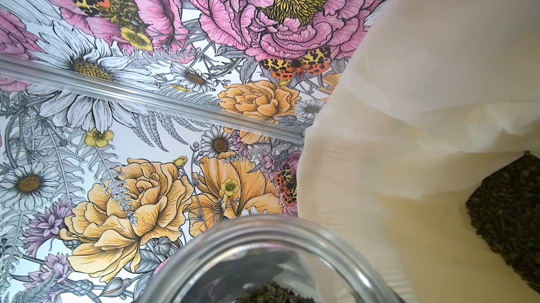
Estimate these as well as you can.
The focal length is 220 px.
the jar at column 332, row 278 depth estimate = 3 inches
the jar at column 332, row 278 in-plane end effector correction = right by 1 inch, up by 1 inch
